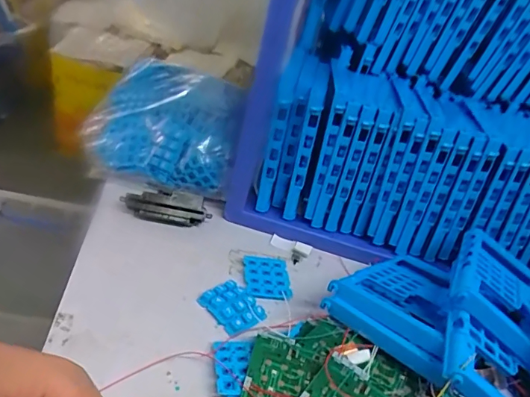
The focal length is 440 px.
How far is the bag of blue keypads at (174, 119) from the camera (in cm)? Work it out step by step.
Endpoints: (84, 122), (234, 154)
Physical span ~ 21.1 cm
Span in the image = sqrt((234 - 84)**2 + (154 - 122)**2) = 153 px
Distance from the camera = focal length * physical span / span in the image = 440 * 21.1 / 153 = 60.7 cm
